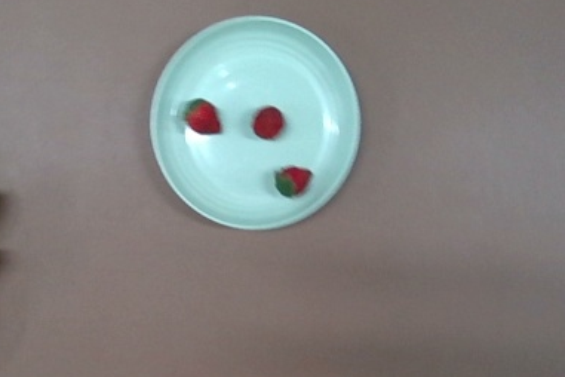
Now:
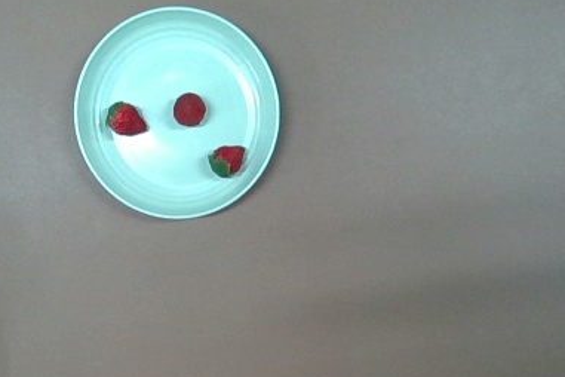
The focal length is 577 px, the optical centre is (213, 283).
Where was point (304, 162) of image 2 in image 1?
[366, 199]
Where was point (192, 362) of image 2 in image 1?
[208, 370]
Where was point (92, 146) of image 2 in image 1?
[163, 135]
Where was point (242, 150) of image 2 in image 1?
[309, 174]
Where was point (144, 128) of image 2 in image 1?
[218, 130]
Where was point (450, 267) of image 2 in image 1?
[480, 333]
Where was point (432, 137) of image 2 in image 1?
[493, 203]
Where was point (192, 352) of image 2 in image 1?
[211, 360]
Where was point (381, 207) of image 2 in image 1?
[429, 259]
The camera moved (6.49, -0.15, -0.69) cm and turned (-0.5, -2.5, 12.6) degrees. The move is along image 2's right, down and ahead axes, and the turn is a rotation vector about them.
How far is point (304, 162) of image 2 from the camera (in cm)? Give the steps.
Same point in image 1: (366, 199)
Lens distortion: small
Without the rotation = (366, 199) rotated by (0.5, 2.5, -12.6) degrees = (370, 158)
Parallax in x = 370 − 304 = 66 px
Pixels from centre = 370 − 213 = 157 px
Depth = (focal length × move right − pixels from centre × move ahead) ÷ parallax = (577 × 6.49 − 157 × (-0.69)) ÷ 66 = (3744.73 − (-108.33)) ÷ 66 = 3853.06 ÷ 66 = 58.4 cm
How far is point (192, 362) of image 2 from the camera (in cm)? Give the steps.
Same point in image 1: (208, 370)
Lens distortion: small
Without the rotation = (208, 370) rotated by (0.5, 2.5, -12.6) degrees = (252, 361)
Parallax in x = 252 − 192 = 60 px
Pixels from centre = 252 − 213 = 39 px
Depth = (focal length × move right − pixels from centre × move ahead) ÷ parallax = (577 × 6.49 − 39 × (-0.69)) ÷ 60 = (3744.73 − (-26.91)) ÷ 60 = 3771.64 ÷ 60 = 62.9 cm
